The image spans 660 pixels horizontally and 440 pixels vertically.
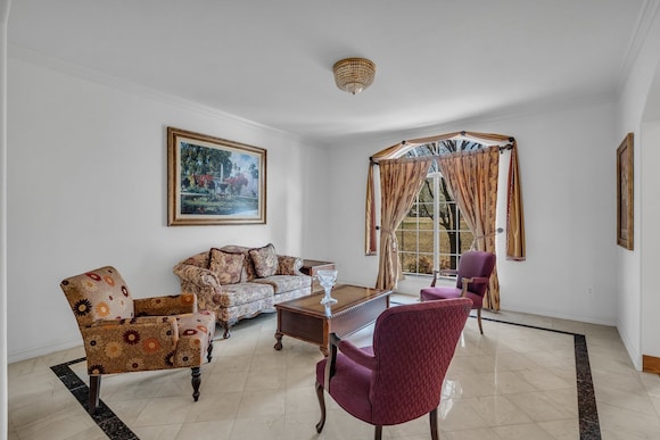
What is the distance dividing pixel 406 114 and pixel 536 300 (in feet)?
9.99

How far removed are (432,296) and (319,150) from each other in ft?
11.9

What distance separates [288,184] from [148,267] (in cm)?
254

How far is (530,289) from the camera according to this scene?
4290mm

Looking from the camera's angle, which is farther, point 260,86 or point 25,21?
point 260,86

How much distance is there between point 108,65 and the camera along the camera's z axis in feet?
10.4

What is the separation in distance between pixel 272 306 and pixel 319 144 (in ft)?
11.0

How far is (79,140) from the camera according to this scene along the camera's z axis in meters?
3.25

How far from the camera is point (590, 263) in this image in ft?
12.9

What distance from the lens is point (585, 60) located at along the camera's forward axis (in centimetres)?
295

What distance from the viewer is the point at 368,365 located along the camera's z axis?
1513 mm

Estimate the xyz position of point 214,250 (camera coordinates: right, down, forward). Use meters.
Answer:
(-1.44, 0.39, 4.08)

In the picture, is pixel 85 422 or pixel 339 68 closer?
pixel 85 422

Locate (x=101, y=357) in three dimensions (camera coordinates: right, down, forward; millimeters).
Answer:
(-1508, 913, 2164)

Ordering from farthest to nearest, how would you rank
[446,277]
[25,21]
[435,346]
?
1. [446,277]
2. [25,21]
3. [435,346]

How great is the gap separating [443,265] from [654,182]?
113 inches

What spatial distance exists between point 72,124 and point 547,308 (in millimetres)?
5802

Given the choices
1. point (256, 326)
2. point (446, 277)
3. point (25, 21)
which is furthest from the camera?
point (446, 277)

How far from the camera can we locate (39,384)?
2520 millimetres

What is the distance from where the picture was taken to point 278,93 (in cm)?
378

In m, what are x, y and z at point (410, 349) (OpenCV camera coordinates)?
(0.36, 0.59, 1.45)

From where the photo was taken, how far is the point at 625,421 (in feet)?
6.52

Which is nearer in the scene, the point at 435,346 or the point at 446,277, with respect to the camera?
the point at 435,346
